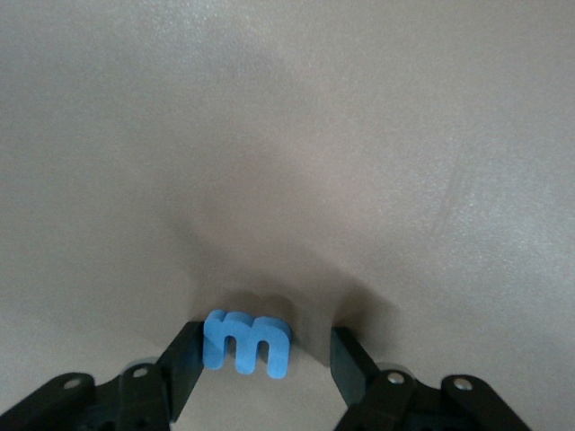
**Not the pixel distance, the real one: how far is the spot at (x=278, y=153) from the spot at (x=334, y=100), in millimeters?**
My estimate is 28 millimeters.

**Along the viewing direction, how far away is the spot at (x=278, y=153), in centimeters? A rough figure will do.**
Approximately 13 centimeters.

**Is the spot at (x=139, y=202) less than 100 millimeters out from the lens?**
nope

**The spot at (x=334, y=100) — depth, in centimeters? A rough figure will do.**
It's roughly 13 centimeters from the lens.

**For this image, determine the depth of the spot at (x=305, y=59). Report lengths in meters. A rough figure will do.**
That's 0.12 meters.

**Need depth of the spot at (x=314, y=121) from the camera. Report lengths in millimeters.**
Close to 129 millimeters.

